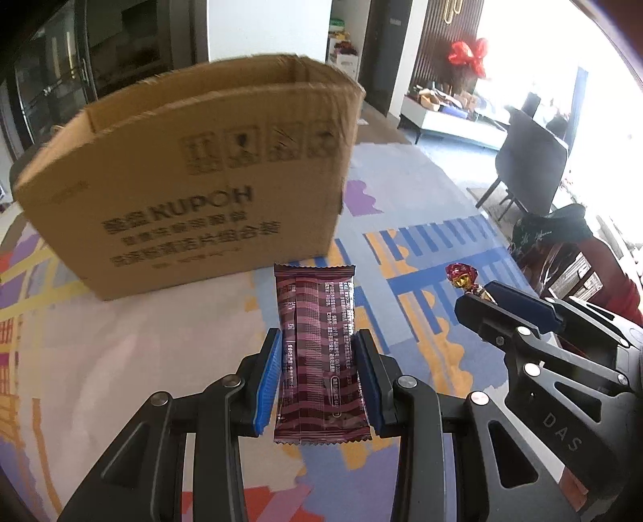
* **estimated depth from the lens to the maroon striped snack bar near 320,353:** 12.0 cm.
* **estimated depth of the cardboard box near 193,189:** 11.8 cm.
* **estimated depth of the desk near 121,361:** 14.7 cm.
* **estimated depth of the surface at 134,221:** 11.8 cm.
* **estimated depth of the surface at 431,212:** 27.2 cm.
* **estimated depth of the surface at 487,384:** 16.2 cm.
